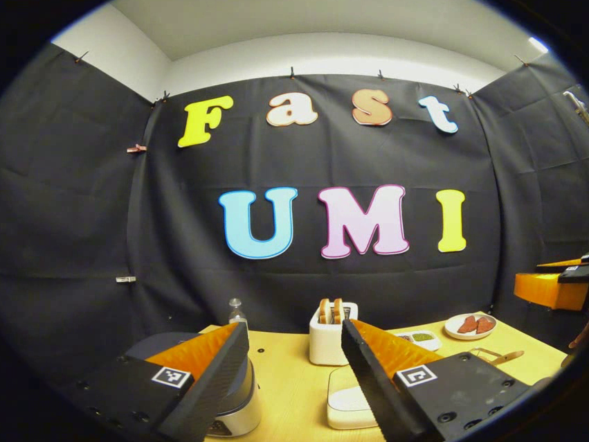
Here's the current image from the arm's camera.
(1) please estimate depth for the spot at [270, 233]
(in millimeters) A rough figure will do.
Solution: 892 millimetres.
(2) The spot at [363, 170] is how far from the spot at [270, 233] (millimeters)? A rough figure will do.
Solution: 478 millimetres.
(3) Which sits in front relative to the camera, the spot at [259, 56] or the spot at [417, 124]?
Solution: The spot at [417, 124].
